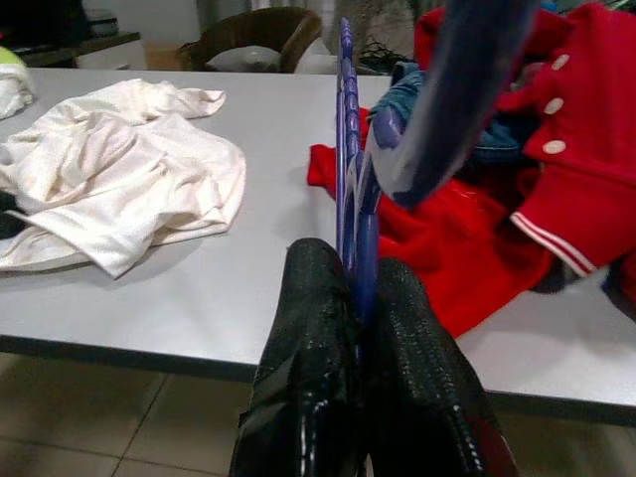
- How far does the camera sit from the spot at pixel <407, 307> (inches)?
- 2.7 in
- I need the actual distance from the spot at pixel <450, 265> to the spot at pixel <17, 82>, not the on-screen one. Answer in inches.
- 28.6 in
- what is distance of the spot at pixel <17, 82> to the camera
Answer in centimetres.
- 63.3 cm
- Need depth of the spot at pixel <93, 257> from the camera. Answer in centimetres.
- 26.1 cm
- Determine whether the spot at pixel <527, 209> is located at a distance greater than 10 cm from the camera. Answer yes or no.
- Yes
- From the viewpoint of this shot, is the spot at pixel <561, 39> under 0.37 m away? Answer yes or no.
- Yes
